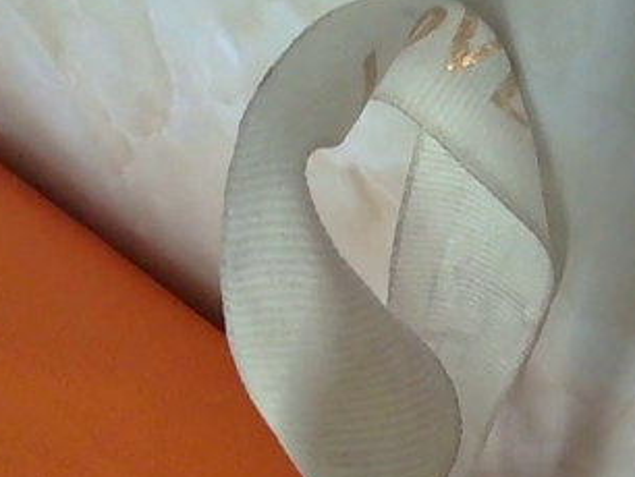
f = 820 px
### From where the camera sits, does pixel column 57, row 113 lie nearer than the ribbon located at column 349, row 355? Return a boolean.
False

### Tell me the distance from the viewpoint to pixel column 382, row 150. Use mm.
About 122 mm.

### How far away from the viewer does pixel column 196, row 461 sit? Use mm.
The depth is 176 mm.

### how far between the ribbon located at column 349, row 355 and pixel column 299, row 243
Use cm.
Estimated: 1.2 cm.

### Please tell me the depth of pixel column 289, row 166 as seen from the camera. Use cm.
That's 8.1 cm.

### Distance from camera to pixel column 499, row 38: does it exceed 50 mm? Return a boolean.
True

